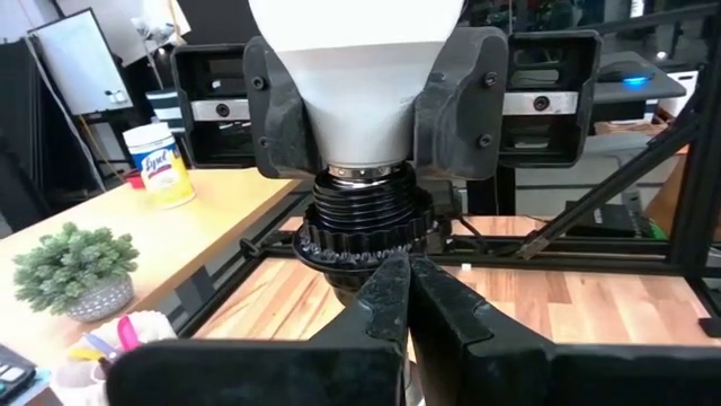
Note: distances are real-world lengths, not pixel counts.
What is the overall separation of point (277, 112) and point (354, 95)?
33mm

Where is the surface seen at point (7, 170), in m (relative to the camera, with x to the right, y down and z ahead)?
(-1.298, -0.130, 1.313)

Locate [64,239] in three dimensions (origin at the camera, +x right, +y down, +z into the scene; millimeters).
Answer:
(-420, 46, 505)

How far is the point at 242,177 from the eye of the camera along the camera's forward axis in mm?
1121

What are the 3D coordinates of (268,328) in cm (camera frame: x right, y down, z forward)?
(-15.3, 19.6, 58.3)

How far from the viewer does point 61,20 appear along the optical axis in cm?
312.6

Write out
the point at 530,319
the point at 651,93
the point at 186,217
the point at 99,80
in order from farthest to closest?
1. the point at 99,80
2. the point at 186,217
3. the point at 651,93
4. the point at 530,319

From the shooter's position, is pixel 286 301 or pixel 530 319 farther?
pixel 286 301

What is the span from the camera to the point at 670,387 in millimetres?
35

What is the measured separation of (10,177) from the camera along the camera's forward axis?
132.3cm

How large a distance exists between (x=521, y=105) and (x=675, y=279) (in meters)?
0.568

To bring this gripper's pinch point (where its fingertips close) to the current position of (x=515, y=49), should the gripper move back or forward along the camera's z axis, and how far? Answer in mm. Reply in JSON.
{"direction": "forward", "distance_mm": 52}

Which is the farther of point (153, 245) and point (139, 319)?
point (153, 245)

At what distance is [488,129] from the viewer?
6.26 inches

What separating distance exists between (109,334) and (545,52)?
51.7 centimetres

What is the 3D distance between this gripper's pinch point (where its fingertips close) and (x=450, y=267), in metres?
0.567

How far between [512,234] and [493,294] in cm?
15.9

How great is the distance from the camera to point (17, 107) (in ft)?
10.290

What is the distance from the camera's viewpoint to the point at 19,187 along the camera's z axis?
1.339m

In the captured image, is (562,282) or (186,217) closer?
(562,282)

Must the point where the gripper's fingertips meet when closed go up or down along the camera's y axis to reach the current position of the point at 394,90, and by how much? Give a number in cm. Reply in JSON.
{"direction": "up", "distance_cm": 6.3}

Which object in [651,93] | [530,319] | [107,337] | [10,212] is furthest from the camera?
[10,212]

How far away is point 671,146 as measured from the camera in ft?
1.494

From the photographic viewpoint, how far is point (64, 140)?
3.322 metres

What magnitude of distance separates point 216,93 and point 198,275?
63.3cm

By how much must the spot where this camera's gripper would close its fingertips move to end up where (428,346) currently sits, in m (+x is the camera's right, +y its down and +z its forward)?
(0.004, 0.010, -0.033)

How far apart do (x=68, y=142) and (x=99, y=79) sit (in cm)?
65.2
